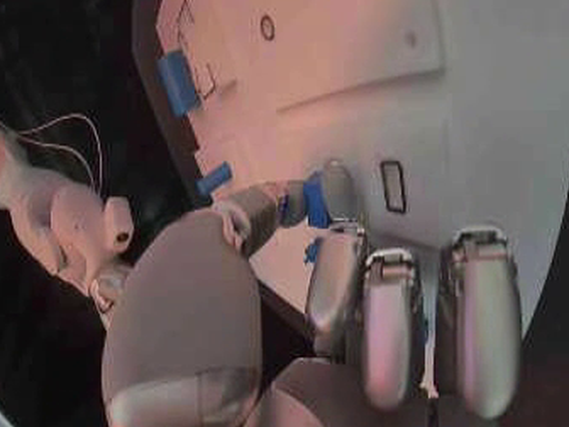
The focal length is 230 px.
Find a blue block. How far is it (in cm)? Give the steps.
Location: (175, 72)
Opposite edges: (168, 52), (187, 110)
Apparent size = sqrt((187 - 168)**2 + (110 - 52)**2) = 61 px
Physical size ~ 5.9 cm
Distance from the camera = focal length * physical size / apparent size = 230 * 5.9 / 61 = 22.2 cm
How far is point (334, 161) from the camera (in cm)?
12.8
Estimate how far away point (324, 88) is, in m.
0.11
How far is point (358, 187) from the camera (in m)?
0.12
